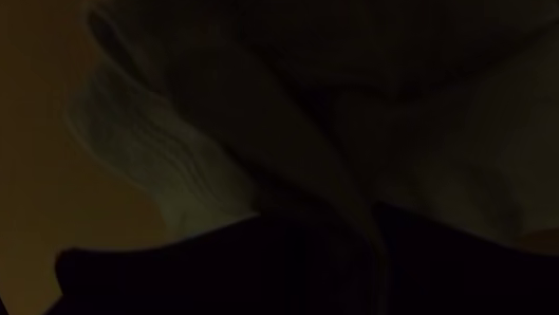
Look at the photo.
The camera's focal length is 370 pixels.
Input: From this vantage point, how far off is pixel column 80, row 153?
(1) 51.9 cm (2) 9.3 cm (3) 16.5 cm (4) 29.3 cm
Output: 4
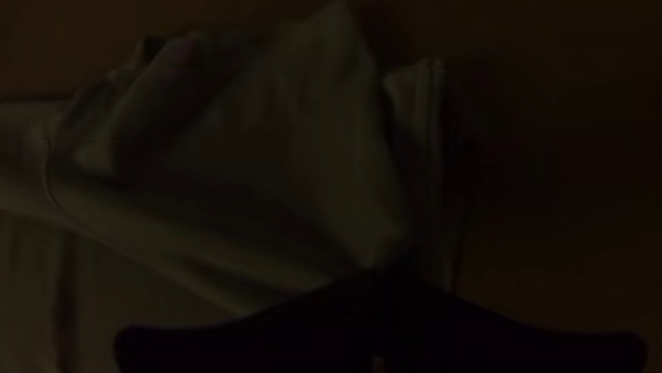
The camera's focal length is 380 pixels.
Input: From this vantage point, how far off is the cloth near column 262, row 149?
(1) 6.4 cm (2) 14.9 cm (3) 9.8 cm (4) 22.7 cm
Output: 2
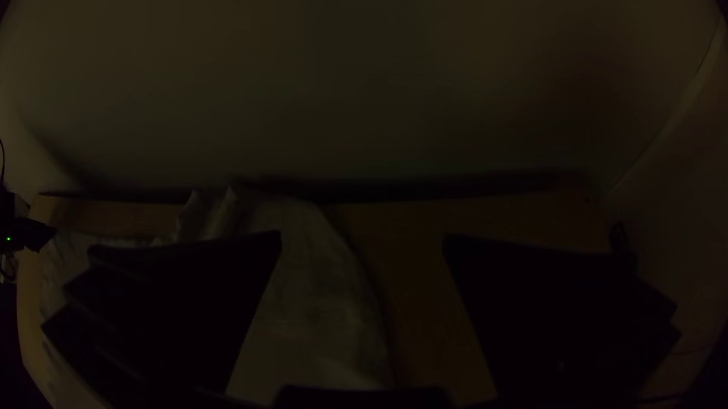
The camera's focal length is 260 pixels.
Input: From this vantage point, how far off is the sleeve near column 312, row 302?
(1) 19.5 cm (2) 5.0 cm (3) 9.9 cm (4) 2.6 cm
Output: 1
